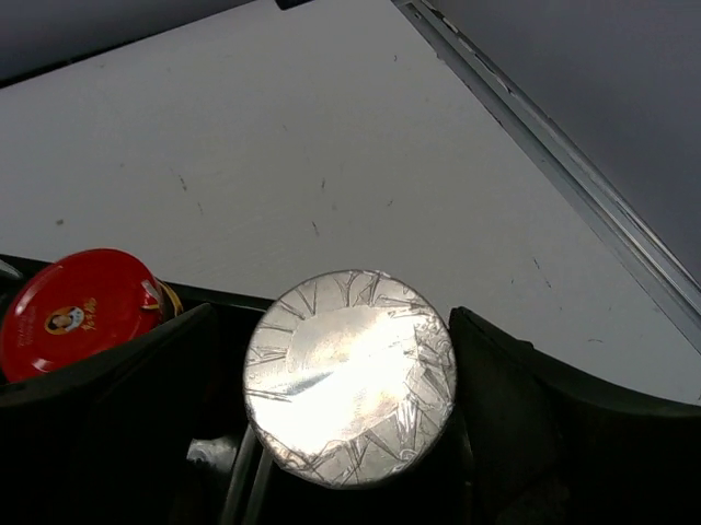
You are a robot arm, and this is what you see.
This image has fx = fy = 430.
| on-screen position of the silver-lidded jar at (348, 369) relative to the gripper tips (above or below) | below |
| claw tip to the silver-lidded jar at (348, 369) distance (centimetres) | 2.2 |
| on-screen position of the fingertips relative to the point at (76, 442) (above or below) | above |
